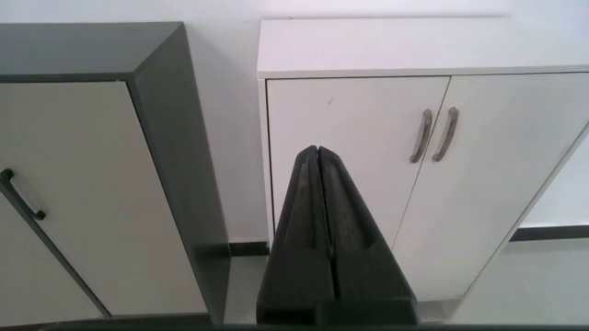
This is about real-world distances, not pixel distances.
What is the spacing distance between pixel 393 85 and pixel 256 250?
91.0cm

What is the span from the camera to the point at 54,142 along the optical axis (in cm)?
49.0

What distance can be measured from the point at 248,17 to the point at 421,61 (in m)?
0.405

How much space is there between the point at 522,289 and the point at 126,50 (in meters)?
1.433

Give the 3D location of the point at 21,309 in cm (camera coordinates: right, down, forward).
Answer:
(-72.1, 37.5, 81.1)

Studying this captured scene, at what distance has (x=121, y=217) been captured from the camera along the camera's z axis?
0.608m

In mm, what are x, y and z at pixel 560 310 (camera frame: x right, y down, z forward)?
(946, 497, 1060)

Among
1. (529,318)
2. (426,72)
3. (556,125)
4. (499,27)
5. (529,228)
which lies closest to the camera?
(426,72)

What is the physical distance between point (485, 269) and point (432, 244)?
20.7 cm

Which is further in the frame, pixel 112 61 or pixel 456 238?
pixel 456 238

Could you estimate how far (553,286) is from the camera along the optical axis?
1.123m

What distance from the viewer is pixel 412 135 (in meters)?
0.515

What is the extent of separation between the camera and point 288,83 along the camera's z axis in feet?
1.440

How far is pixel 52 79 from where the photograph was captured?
429 mm

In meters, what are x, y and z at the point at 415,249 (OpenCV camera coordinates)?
(0.301, 0.196, 0.738)

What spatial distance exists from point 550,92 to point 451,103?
15.9 centimetres

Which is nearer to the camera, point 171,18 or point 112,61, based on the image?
point 112,61

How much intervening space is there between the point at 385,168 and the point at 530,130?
0.256m

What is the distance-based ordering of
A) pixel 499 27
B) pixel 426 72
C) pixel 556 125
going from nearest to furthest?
pixel 426 72, pixel 556 125, pixel 499 27

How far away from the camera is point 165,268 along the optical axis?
2.395 feet

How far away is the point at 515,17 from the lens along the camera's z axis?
72.4 centimetres

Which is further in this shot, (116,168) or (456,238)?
(456,238)

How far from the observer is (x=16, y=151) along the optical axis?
0.498 m
